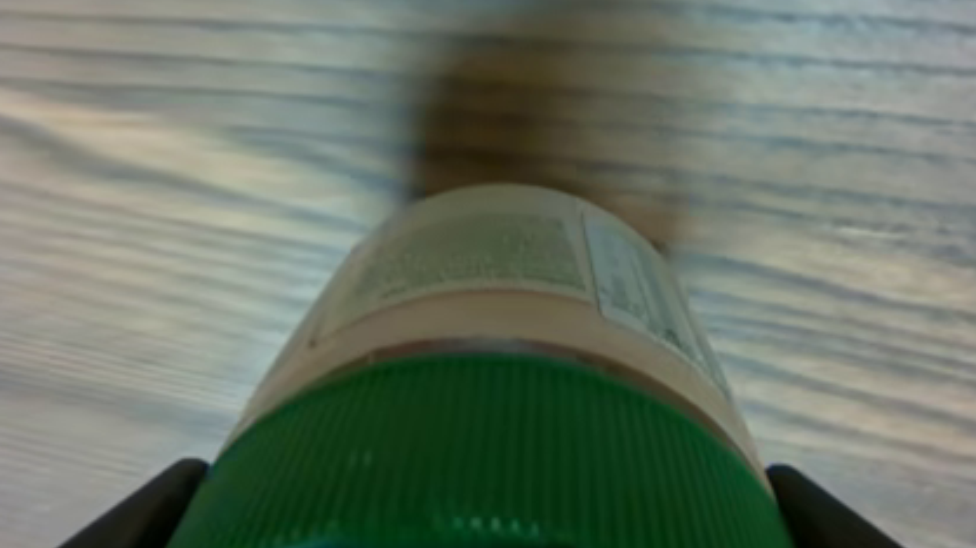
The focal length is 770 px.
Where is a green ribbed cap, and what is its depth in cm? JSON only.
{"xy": [488, 452], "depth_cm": 6.4}
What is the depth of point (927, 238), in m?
0.15
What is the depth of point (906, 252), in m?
0.15
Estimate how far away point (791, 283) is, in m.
0.15
